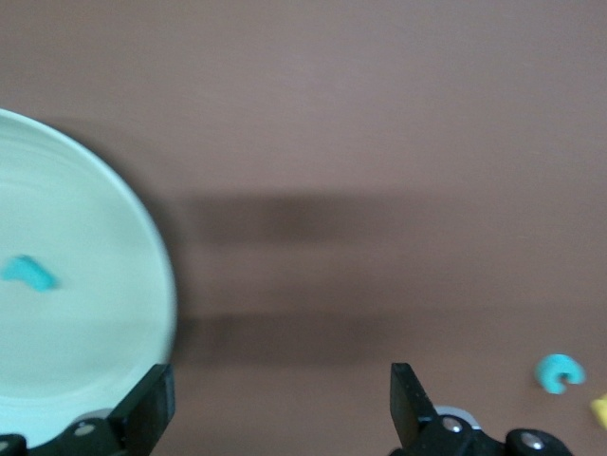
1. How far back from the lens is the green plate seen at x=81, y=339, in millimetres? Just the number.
222
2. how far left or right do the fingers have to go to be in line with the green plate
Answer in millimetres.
left 127
